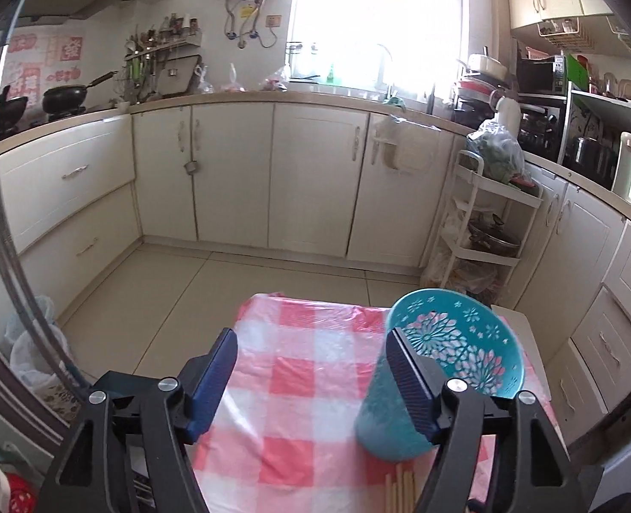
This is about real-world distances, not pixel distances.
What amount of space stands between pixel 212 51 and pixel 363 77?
92.6 centimetres

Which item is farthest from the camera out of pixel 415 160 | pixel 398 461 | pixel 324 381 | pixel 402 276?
pixel 402 276

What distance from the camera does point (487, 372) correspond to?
191 millimetres

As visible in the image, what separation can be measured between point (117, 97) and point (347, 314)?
182.4cm

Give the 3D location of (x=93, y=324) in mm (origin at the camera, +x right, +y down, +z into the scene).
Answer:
(-887, 266, 745)

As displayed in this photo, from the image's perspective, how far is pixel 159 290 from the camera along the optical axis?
984mm

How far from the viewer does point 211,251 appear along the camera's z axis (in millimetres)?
1259

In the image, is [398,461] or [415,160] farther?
[415,160]

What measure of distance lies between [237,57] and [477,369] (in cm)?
171.2

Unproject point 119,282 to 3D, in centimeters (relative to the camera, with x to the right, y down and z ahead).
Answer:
(-91.3, 11.4, 97.7)

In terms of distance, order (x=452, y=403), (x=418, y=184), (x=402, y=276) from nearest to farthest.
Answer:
(x=452, y=403)
(x=418, y=184)
(x=402, y=276)

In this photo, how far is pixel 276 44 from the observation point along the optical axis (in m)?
1.137

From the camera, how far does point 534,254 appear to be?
79.1 cm

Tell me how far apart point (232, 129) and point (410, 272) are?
3.374ft

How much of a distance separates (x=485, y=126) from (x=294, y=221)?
2.899 feet

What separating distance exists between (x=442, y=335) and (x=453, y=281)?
2.920 ft

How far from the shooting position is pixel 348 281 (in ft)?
3.956

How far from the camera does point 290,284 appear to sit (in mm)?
1136

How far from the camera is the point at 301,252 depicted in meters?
1.236

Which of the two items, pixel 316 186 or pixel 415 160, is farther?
pixel 316 186

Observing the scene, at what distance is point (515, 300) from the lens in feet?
2.901

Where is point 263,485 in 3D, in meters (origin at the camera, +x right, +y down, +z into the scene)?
(-0.049, 0.220, 0.178)

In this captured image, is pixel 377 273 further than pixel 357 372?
Yes
